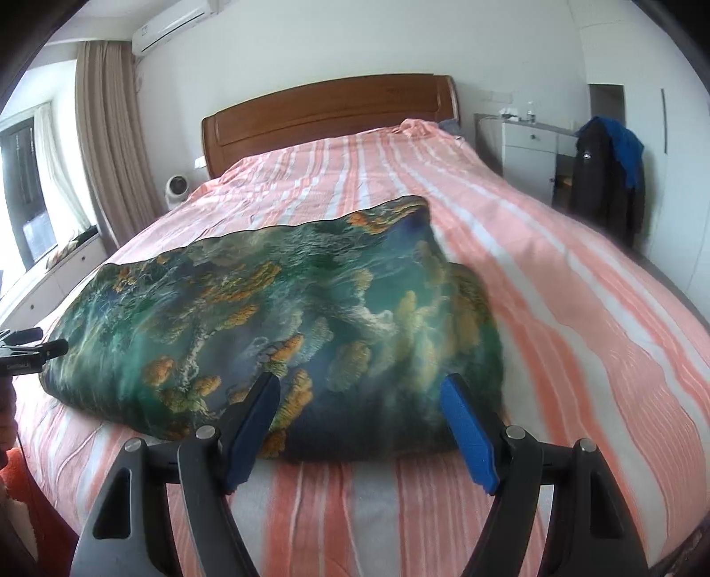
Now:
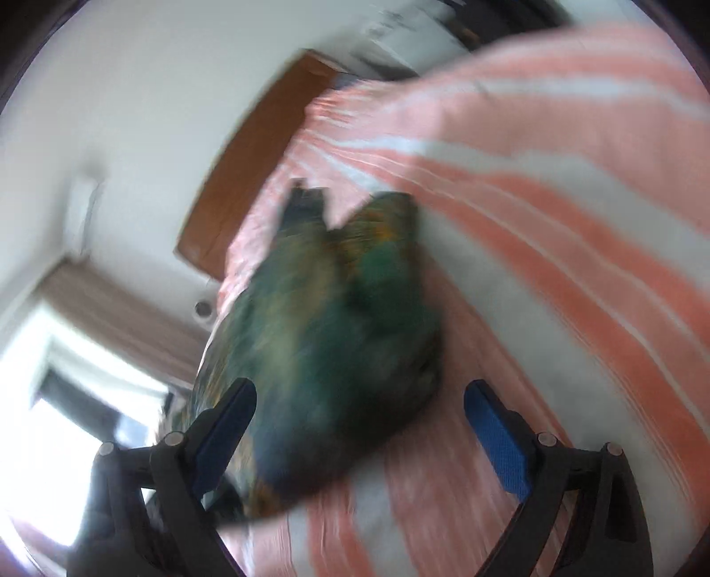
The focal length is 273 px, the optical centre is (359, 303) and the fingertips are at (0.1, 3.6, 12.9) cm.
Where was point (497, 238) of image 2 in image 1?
[537, 370]
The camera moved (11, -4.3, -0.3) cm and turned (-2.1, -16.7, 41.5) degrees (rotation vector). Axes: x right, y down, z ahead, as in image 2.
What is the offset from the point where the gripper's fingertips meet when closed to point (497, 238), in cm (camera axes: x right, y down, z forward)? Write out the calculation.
Match in image 1: (537, 370)
Lens distortion: too large to triangulate
Depth ≈ 14.1 cm
Right of the camera ≈ 8.1 cm
Down from the camera ≈ -3.8 cm
From the fingertips = (right, down, depth) - fingertips = (8.1, -3.8, 14.1) - (0.1, 3.6, 12.9) = (8.0, -7.4, 1.2) cm
Would the fingertips close on that exact spot? no
